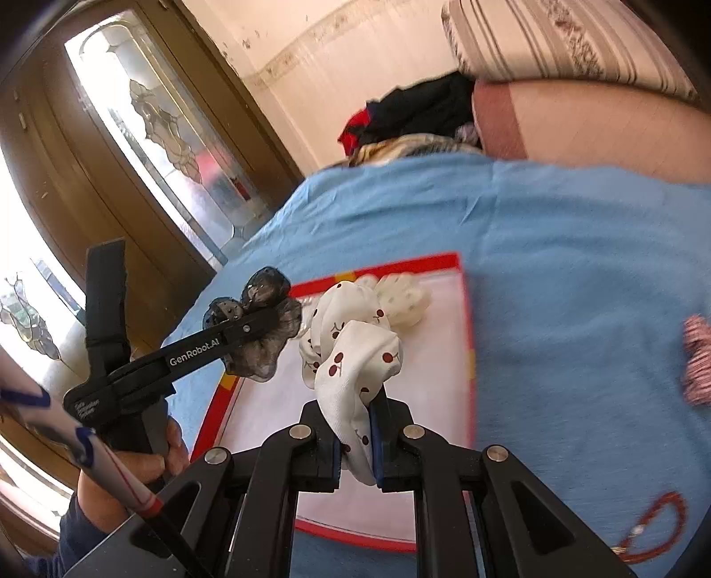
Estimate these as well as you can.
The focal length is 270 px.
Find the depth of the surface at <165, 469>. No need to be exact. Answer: 12 cm.
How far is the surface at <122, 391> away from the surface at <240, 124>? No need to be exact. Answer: 120 cm.
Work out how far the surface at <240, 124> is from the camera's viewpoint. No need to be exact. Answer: 90 cm.
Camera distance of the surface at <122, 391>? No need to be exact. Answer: 10 cm.
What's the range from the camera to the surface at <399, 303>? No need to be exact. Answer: 23 cm.
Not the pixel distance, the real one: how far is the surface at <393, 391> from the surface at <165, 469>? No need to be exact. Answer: 18 cm.
